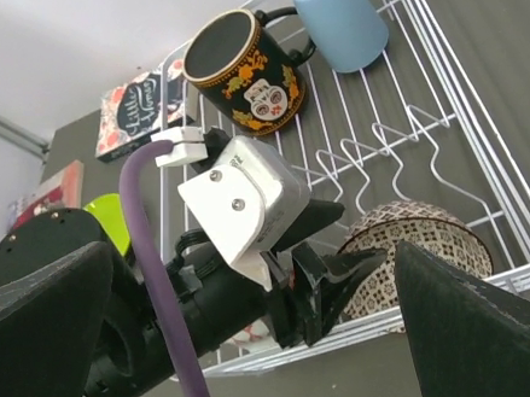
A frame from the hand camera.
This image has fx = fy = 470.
> Pulling a string tight with the pale blue cup as the anchor and the black mug as the far end, which way does it stretch in the image, left or right?
left
> Would a leftward swipe starting at the black mug, as seen by the camera, head toward the pale blue cup?
no
